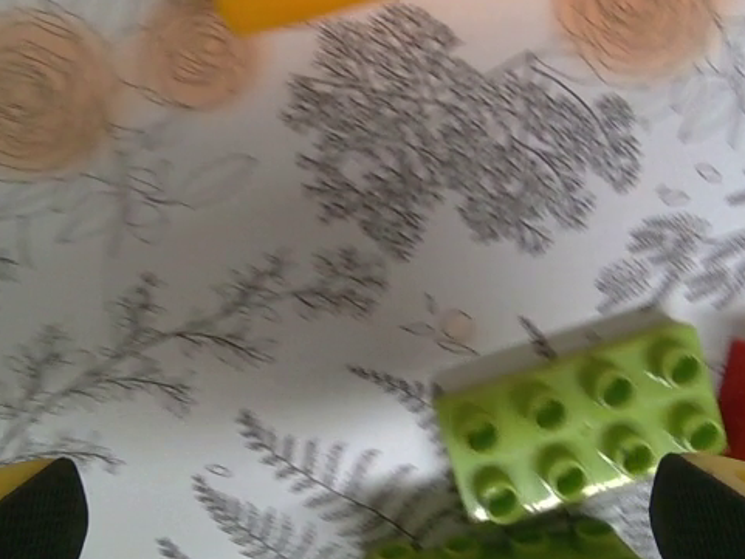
is a 0.02 m opening between the fingers too small for the lime green brick at (555, 434)? -> Yes
camera fixed. does the lime green brick at (555, 434) move left or right to get centred horizontally? -> Left
